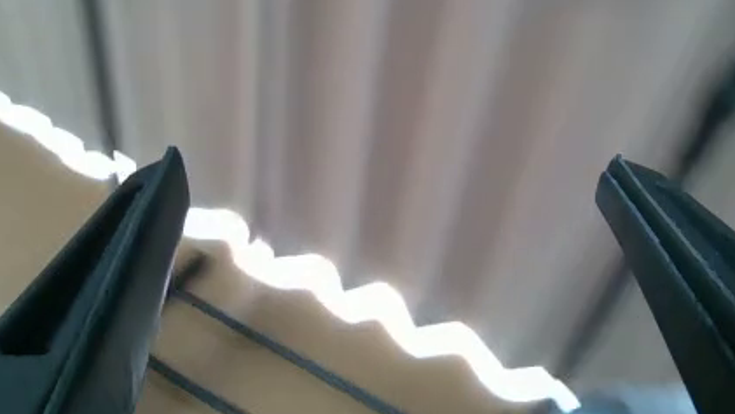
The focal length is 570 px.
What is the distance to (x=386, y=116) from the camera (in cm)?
93.2

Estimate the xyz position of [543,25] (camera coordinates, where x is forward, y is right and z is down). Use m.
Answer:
(0.770, 0.239, -0.246)

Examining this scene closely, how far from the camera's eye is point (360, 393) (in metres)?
1.009

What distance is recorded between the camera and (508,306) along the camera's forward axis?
1.104m

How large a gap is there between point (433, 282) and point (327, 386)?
292mm

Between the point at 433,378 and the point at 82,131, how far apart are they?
93.9 cm

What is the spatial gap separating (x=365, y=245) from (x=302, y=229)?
0.464 ft

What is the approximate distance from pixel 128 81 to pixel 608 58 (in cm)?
87.8

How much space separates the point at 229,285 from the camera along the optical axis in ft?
3.782

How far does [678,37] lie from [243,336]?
2.799 feet

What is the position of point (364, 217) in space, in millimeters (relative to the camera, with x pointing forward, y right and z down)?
(1091, -6, 20)

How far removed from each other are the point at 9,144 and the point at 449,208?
110.6 cm

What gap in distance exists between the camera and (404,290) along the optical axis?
1176mm

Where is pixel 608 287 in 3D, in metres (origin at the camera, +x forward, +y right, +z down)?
(0.993, 0.418, 0.139)

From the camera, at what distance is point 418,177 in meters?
1.005

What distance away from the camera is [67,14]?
1.073 m

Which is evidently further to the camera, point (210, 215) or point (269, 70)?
point (210, 215)

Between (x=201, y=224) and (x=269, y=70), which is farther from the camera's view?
(x=201, y=224)

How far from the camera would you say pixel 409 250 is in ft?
3.679

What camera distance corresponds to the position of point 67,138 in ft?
4.306

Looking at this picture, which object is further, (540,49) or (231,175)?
(231,175)
